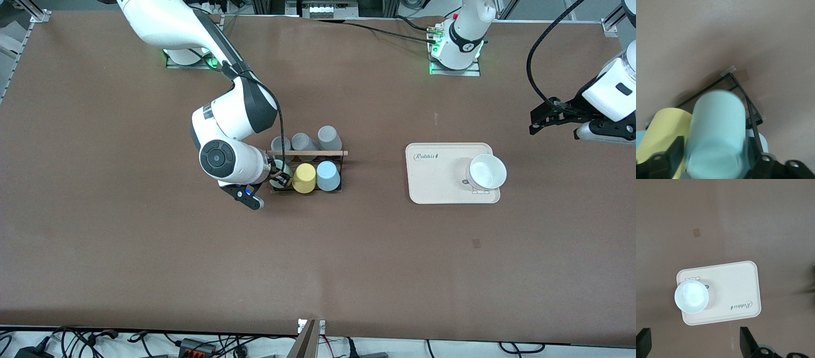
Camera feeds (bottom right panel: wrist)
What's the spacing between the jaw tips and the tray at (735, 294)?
From the fingertips, the distance to the tray at (735, 294) comes to 17.0 in.
